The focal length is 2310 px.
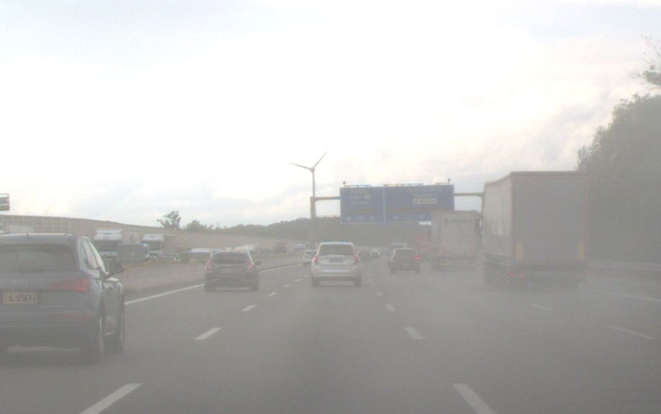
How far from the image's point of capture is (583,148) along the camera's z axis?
7597 cm

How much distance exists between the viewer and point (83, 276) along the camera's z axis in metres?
26.9

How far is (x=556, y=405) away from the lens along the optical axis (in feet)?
72.1

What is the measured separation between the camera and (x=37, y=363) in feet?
88.0

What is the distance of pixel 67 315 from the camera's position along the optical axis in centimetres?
2682

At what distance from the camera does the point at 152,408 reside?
21516mm

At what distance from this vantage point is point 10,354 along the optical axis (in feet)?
89.6
